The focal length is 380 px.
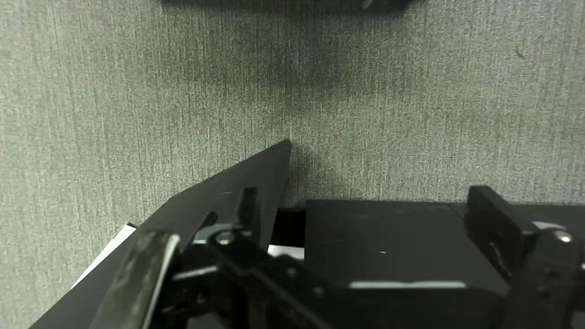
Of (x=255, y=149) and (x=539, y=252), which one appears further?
(x=255, y=149)

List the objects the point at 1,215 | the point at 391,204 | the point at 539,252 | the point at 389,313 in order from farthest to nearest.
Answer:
the point at 1,215 > the point at 391,204 > the point at 539,252 > the point at 389,313

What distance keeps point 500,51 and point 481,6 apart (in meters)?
0.11

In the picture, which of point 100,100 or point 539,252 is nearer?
point 539,252

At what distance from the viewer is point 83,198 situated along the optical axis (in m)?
1.03

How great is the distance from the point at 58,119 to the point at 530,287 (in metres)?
1.11

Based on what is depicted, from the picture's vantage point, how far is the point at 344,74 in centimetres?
90.9

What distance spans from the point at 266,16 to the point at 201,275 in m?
0.87

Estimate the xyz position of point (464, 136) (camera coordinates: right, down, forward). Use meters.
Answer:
(0.416, -0.069, 0.915)

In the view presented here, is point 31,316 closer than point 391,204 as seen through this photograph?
No

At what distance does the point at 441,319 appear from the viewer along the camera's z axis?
0.09m

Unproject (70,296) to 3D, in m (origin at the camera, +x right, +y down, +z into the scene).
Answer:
(-0.291, 0.173, 0.502)

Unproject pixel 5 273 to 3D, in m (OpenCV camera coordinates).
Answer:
(-0.815, 0.310, 1.093)

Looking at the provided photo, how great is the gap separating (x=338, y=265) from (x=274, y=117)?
1.553ft

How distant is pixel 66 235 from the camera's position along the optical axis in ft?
3.46

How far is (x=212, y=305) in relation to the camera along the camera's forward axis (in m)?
0.12

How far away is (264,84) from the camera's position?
932mm

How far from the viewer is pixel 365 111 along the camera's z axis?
926mm

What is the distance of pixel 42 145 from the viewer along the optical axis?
995 mm

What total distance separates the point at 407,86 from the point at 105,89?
741mm

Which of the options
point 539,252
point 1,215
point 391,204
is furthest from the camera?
point 1,215

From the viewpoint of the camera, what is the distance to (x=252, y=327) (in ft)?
0.33

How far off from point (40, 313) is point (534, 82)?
4.787ft
